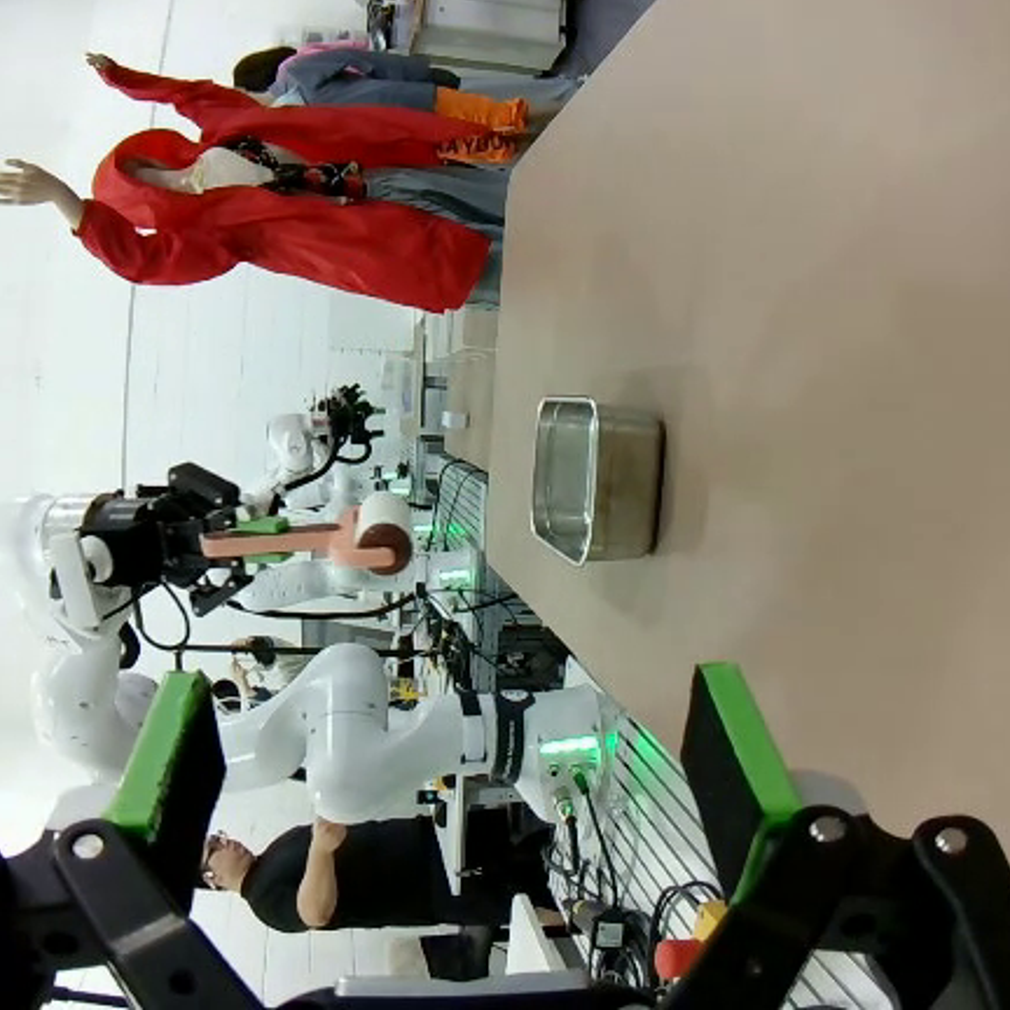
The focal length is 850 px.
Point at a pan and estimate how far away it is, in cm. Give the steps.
Location: (599, 480)
Edges: (591, 563), (603, 402)
Apparent span = √((603 − 591)² + (563 − 402)²) = 161 px
Real span ≈ 11.8 cm
Depth = focal length × real span / apparent span = 850 × 11.8 / 161 = 62.3 cm
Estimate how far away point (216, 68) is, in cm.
466.8
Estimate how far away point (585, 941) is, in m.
1.04
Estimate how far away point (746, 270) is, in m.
0.50
